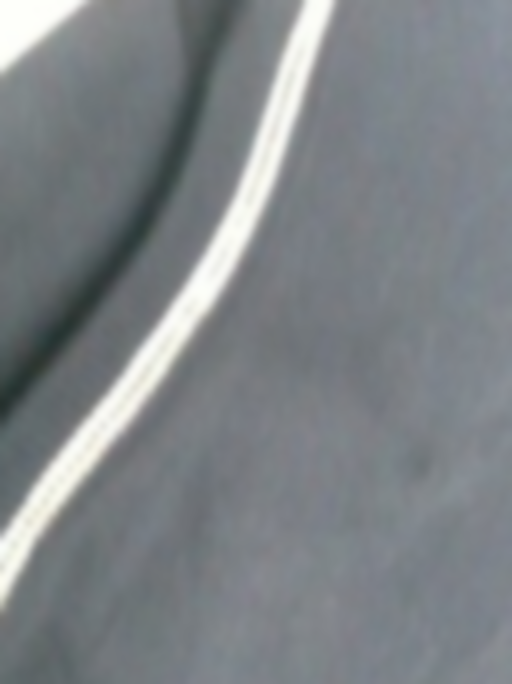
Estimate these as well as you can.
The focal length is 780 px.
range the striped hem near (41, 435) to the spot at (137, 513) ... 0.034 m
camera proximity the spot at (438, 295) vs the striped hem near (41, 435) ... the striped hem near (41, 435)
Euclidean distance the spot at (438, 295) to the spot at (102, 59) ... 0.122 m
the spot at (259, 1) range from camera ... 0.162 m
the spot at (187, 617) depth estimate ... 0.189 m
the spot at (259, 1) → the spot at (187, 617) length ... 0.142 m
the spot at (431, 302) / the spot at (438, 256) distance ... 0.013 m
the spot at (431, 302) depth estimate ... 0.228 m
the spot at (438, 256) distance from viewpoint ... 0.226 m
